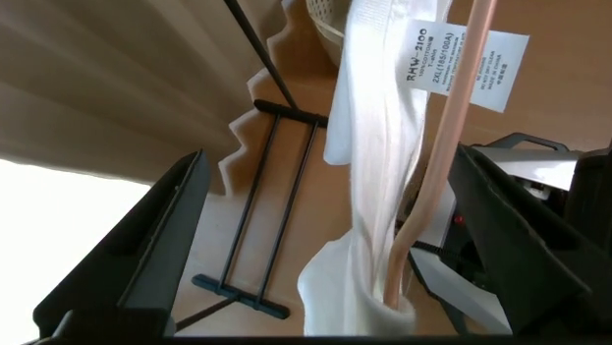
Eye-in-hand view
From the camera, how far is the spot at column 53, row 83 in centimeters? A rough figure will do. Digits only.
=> 56
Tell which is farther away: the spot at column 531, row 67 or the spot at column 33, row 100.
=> spot at column 531, row 67
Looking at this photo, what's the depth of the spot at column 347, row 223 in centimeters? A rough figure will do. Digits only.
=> 119
